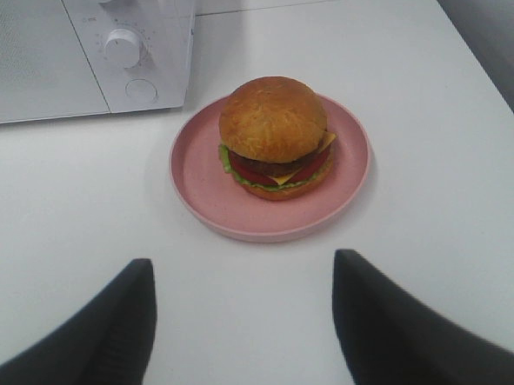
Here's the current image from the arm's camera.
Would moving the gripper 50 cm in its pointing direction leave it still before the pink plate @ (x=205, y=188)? No.
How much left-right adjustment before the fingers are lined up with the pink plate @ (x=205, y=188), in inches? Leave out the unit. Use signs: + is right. -1.0
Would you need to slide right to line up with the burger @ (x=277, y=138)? Yes.
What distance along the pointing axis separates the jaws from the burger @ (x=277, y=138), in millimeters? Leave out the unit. 260
